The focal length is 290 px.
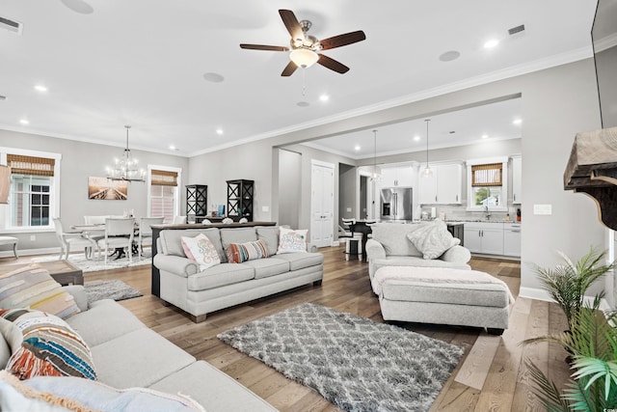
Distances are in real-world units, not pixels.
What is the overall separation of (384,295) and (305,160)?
5.47 metres

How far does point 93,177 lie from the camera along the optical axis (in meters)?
7.31

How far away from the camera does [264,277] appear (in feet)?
11.2

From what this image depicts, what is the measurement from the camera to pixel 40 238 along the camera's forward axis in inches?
261

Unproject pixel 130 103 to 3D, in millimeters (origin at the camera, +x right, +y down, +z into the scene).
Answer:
(-3066, -1761, 4922)

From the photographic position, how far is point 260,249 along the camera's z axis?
3.83 meters

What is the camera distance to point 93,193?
7.31 meters

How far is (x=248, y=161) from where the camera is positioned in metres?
7.29

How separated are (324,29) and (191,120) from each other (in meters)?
3.92

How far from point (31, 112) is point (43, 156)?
1.64 metres

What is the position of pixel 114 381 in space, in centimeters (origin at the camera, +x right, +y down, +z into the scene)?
(-76, 69, 112)

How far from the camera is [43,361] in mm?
712

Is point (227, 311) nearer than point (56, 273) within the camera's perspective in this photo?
No

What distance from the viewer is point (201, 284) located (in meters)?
2.86

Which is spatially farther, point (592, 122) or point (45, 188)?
point (45, 188)

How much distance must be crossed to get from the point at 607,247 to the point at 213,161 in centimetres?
824

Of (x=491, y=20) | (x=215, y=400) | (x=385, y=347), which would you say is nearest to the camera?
(x=215, y=400)

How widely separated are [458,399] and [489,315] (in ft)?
3.60

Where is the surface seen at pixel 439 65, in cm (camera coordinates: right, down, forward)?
(163, -176, 356)

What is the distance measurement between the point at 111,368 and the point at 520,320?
11.3ft

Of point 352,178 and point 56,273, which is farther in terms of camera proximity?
point 352,178

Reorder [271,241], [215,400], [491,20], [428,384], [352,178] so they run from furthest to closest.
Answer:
[352,178] > [271,241] > [491,20] > [428,384] > [215,400]

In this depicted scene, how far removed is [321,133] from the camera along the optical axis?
5.71 m
